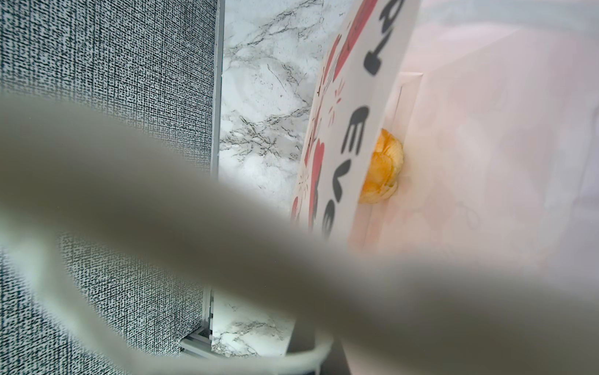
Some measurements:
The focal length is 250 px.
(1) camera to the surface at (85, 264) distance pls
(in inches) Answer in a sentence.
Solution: The camera's distance to the surface at (85, 264) comes out to 12.6 inches.
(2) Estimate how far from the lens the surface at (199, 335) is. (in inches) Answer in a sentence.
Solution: The camera is separated from the surface at (199, 335) by 18.4 inches.
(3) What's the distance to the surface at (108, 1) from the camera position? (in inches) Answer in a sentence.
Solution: The distance between the lens and the surface at (108, 1) is 12.3 inches.
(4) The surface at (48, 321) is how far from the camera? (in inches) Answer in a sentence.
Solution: The image puts the surface at (48, 321) at a depth of 11.7 inches.
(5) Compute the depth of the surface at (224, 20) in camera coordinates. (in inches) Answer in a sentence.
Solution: Measured from the camera, the surface at (224, 20) is 15.3 inches away.
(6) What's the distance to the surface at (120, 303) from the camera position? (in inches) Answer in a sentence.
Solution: The camera sees the surface at (120, 303) at a depth of 14.3 inches.
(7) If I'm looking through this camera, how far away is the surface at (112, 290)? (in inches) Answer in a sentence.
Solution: Relative to the camera, the surface at (112, 290) sits at a depth of 13.8 inches.
